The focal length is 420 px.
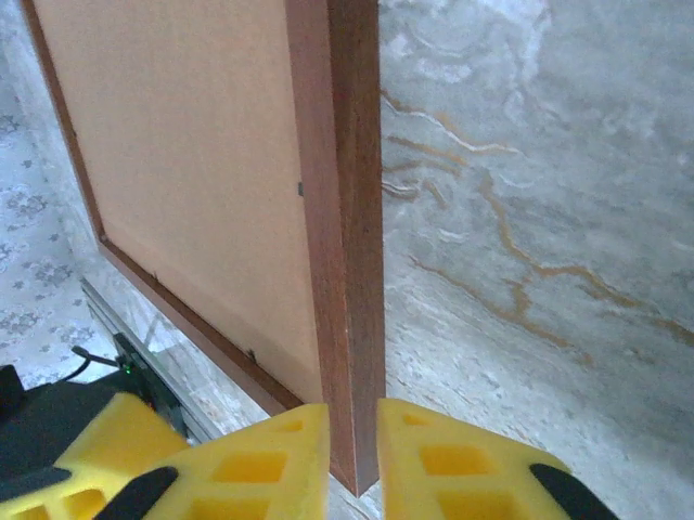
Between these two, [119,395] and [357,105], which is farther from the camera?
[119,395]

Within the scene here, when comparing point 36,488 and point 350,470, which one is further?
point 350,470

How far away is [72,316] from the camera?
0.701m

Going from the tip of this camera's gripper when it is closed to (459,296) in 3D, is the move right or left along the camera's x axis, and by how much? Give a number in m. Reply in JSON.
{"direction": "right", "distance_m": 0.026}

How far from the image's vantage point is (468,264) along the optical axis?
0.328 ft

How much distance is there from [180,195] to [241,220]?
0.198 feet

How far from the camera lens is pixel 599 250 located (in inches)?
3.02

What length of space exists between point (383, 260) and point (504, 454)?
6.5 cm

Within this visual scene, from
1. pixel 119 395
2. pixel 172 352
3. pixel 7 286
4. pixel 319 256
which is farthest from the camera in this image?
pixel 7 286

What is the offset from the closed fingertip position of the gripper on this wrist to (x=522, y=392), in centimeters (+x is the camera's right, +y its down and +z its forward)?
(4.0, -0.4, 0.7)

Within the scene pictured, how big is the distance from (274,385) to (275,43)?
138 mm

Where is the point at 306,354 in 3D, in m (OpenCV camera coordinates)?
(-0.016, 0.036, 0.163)

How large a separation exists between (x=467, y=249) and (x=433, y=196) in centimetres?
1.5

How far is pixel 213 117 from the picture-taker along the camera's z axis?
161 mm

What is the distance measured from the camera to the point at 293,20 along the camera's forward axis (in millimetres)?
98

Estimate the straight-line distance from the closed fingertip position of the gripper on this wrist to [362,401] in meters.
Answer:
0.044

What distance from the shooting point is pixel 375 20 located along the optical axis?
96 mm

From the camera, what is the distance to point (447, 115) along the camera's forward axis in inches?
3.60

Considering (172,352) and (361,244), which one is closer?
(361,244)

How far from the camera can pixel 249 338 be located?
201mm

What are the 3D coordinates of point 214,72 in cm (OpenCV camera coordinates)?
(-4.8, -6.7, 15.0)

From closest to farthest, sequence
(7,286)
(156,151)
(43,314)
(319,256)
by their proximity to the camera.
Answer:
(319,256)
(156,151)
(7,286)
(43,314)

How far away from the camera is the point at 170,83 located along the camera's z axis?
180mm

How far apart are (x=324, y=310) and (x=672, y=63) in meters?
0.097

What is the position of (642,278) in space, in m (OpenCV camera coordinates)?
(0.051, 0.003, 0.073)

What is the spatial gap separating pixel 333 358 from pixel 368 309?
0.021m

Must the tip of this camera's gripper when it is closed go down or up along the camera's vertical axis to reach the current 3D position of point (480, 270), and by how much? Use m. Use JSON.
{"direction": "up", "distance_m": 0.033}
